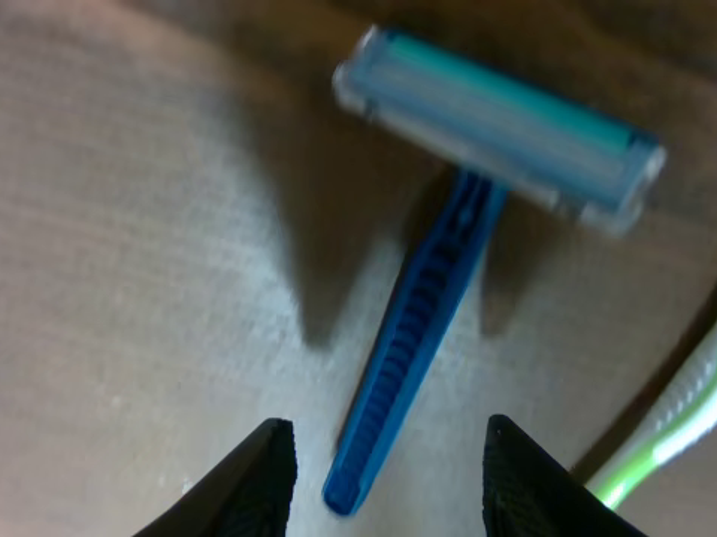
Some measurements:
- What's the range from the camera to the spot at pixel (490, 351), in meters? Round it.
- 0.10 meters.
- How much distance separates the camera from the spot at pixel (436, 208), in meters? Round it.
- 0.09 meters.
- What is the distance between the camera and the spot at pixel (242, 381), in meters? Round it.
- 0.12 meters.
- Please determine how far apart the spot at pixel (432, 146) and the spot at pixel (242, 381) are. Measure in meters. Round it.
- 0.07 meters.
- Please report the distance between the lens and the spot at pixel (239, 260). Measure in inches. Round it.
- 4 inches.
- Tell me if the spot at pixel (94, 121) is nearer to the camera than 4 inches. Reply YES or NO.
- YES.
